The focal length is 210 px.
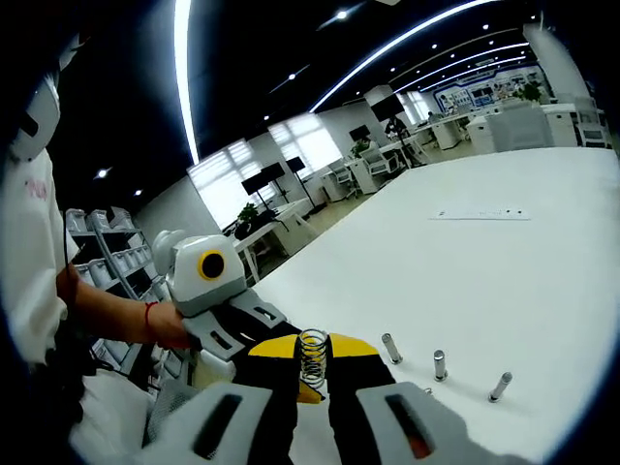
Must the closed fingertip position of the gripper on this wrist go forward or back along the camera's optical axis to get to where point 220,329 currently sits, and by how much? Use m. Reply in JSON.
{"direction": "forward", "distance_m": 0.025}

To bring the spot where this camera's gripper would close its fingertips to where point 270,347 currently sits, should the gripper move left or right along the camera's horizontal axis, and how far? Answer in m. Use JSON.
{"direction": "left", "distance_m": 0.025}

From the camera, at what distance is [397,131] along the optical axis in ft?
10.11

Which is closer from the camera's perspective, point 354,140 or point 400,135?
point 400,135

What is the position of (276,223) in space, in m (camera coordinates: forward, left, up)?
(2.195, 0.404, 0.183)

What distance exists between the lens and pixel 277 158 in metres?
4.73

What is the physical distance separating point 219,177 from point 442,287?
4.77 meters

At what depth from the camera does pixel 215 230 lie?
4135 mm

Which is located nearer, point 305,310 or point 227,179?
point 305,310

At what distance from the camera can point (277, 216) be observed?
7.445 ft

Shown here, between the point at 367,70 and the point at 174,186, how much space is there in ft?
17.83

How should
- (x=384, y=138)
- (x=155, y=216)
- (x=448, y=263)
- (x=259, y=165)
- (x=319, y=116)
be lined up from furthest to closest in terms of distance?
1. (x=384, y=138)
2. (x=319, y=116)
3. (x=259, y=165)
4. (x=155, y=216)
5. (x=448, y=263)

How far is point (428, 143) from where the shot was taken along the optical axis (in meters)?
5.20

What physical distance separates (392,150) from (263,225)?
284.9 cm

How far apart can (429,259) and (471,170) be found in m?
0.57

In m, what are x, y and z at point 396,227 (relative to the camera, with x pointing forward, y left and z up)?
(0.575, -0.248, 0.039)

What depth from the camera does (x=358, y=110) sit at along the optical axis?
561.8 cm

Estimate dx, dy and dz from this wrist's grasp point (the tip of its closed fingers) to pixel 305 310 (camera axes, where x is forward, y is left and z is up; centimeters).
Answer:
(32.7, 2.3, -10.1)

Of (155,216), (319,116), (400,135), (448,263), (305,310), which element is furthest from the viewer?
(319,116)

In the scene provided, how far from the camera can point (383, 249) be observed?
20.17 inches

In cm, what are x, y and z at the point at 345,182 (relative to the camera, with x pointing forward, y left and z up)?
(454.3, -72.8, 132.4)

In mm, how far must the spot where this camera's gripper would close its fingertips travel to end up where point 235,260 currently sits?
110

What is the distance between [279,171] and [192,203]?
6.944ft

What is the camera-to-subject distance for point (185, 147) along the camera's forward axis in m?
3.24

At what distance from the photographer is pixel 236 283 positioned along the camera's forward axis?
0.633 feet

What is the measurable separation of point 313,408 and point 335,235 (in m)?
0.62

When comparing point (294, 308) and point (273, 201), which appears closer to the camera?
point (294, 308)
